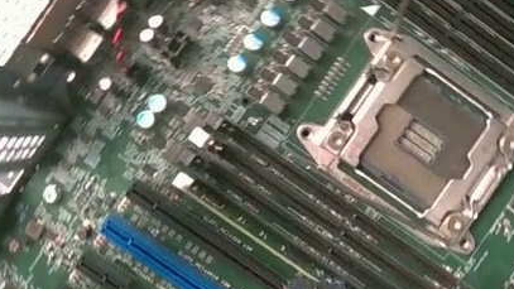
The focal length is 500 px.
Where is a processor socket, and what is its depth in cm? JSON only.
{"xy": [418, 141], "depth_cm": 23.9}
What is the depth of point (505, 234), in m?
0.24
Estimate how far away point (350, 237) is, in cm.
23.6
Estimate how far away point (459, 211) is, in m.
0.24
